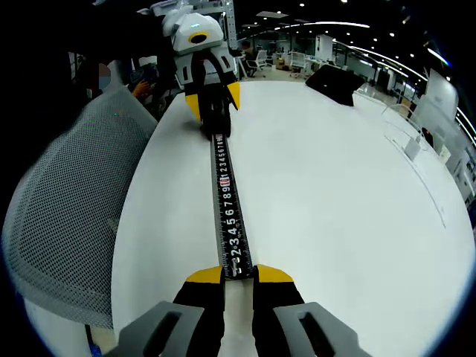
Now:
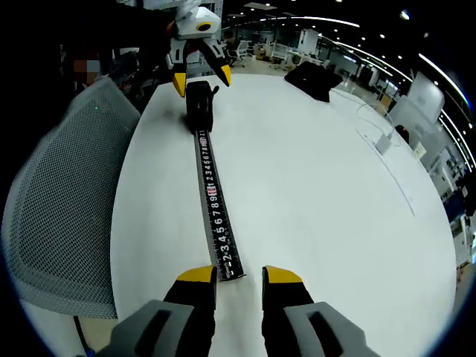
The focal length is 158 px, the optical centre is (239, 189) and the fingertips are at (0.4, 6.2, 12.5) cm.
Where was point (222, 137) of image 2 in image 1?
[242, 146]
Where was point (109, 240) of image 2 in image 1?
[114, 245]
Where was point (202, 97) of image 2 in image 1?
[216, 100]
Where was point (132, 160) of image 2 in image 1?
[145, 167]
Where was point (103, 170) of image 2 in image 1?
[115, 177]
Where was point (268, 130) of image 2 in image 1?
[291, 136]
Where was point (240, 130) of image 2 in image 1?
[261, 136]
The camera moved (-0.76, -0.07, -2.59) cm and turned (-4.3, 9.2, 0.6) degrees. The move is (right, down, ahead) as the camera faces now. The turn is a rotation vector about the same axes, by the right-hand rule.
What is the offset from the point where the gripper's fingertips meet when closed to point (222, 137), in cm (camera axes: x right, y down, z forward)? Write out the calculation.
In image 1: (242, 146)
Lens distortion: small
Without the rotation = (242, 146) rotated by (4.3, -9.2, -0.6) degrees = (216, 133)
Disparity in x = 216 - 222 = -6 px, too small to triangulate
Depth: about 25.9 cm
Right of the camera: about -2.8 cm
Down from the camera: about -8.8 cm
From the fingertips = (right, down, depth) - fingertips = (-2.8, -8.8, 25.9) - (0.4, 6.2, 12.5) = (-3.2, -15.0, 13.4) cm
Would the fingertips close on that exact spot? no
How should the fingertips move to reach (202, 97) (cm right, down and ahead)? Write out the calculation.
In image 1: (216, 100)
Lens distortion: too large to triangulate
Depth: about 23.1 cm
Right of the camera: about -6.2 cm
Down from the camera: about -15.5 cm
From the fingertips = (right, down, depth) - fingertips = (-6.2, -15.5, 23.1) - (0.4, 6.2, 12.5) = (-6.6, -21.7, 10.6) cm
Would the fingertips close on that exact spot? no
